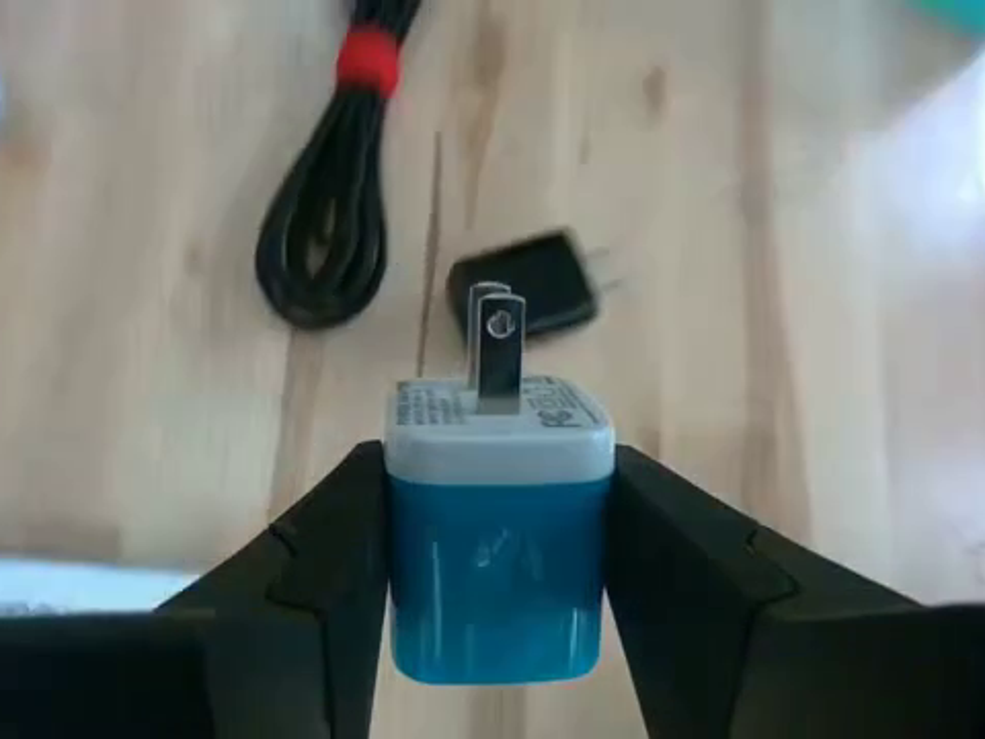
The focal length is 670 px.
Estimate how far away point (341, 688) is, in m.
0.07
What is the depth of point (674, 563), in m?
0.07
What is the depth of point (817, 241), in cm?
25.1
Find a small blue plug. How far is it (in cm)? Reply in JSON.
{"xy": [499, 555], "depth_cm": 8.8}
